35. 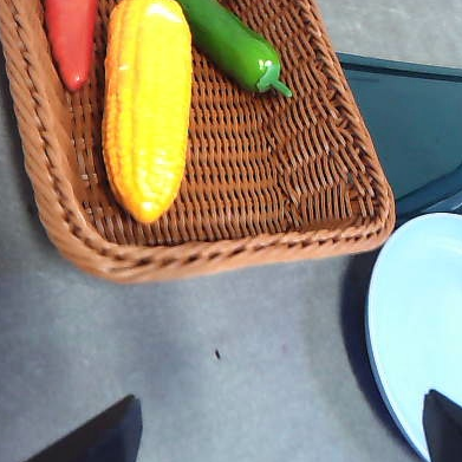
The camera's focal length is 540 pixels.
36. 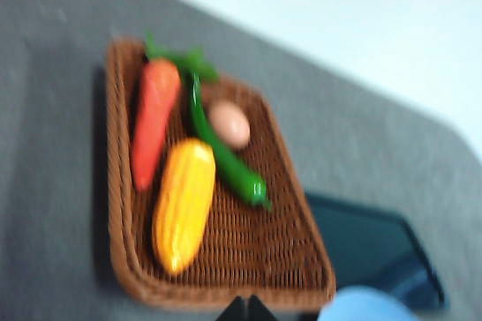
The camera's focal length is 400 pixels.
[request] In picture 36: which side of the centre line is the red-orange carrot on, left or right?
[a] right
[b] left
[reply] b
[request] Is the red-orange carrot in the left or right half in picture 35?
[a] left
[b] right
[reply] a
